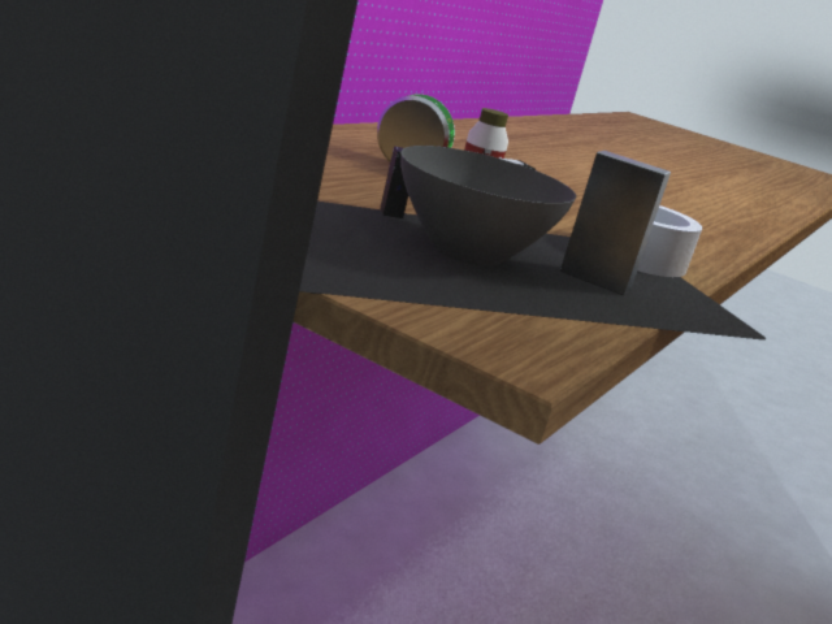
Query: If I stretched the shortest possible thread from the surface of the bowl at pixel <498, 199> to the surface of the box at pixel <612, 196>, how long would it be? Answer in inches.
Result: 0.3
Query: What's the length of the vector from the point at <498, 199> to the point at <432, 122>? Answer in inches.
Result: 13.1
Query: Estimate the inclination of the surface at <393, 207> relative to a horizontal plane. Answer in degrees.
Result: 89
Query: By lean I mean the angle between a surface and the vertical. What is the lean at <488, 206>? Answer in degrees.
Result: 18
